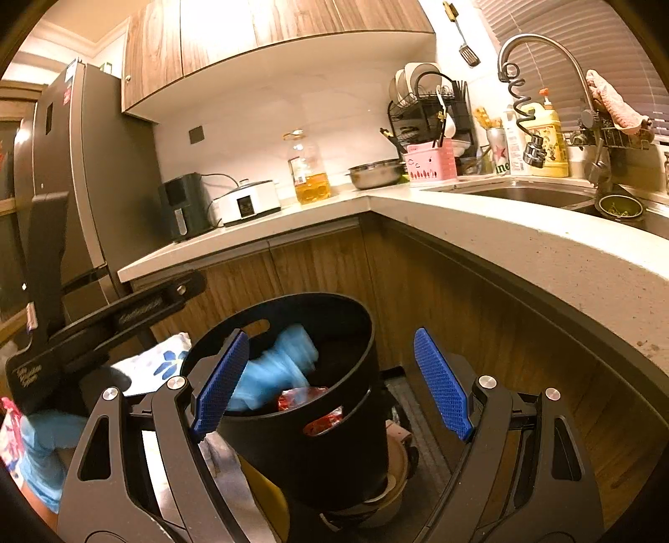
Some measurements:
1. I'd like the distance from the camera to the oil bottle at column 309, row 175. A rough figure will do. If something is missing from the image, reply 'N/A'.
104 centimetres
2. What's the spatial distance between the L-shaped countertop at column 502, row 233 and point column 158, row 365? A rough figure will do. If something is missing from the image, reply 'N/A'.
57 centimetres
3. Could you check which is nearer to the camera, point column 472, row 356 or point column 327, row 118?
point column 472, row 356
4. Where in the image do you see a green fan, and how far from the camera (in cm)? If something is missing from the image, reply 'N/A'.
N/A
